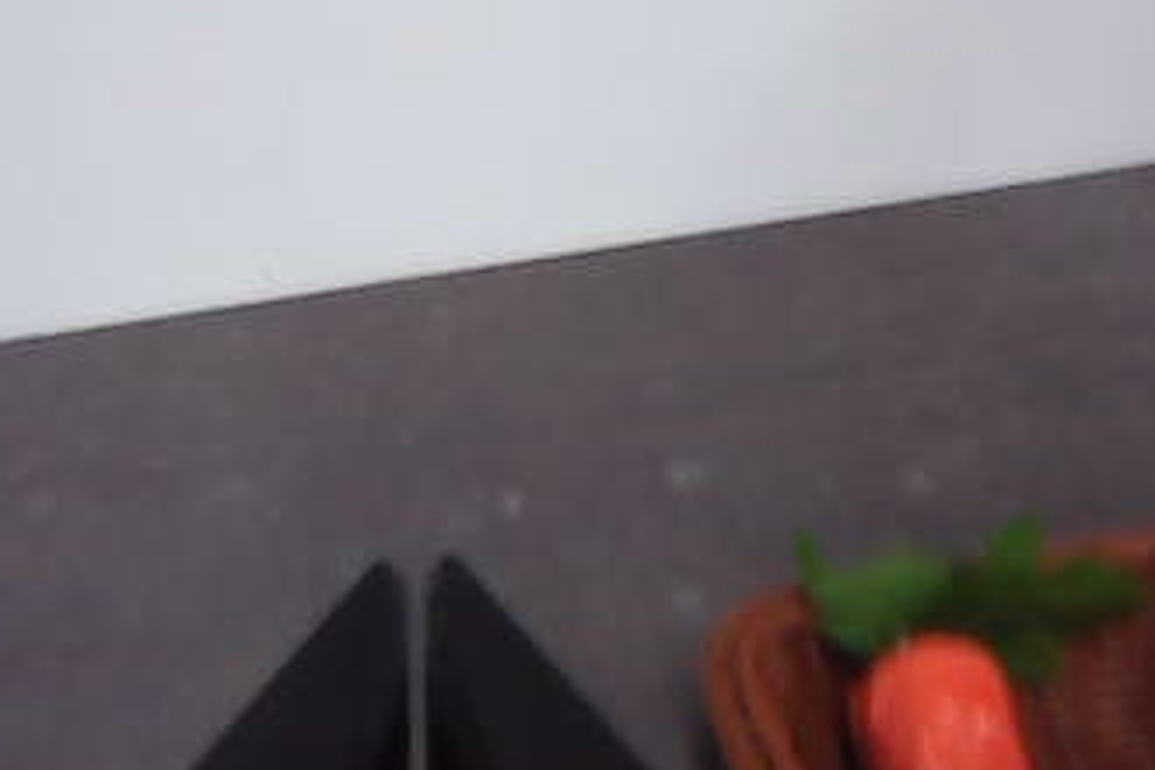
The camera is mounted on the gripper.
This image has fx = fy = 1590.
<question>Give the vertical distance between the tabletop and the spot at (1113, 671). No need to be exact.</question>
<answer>0.04 m</answer>
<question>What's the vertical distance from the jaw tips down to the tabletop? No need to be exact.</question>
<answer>0.26 m</answer>
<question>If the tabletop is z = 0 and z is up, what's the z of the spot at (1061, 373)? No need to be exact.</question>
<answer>0.00 m</answer>
